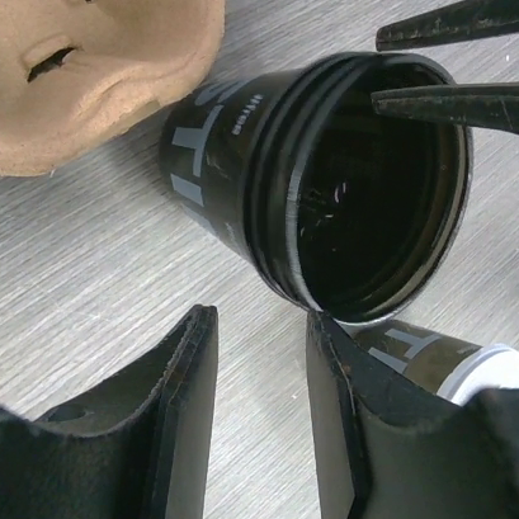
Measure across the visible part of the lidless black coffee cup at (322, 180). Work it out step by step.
Physical span: about 8.2 cm
Endpoints: (296, 70), (356, 323)
Span in pixels = sqrt((356 - 296)^2 + (323 - 70)^2) = 260 px
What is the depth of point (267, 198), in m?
0.133
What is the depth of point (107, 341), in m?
0.242
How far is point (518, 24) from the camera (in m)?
0.106
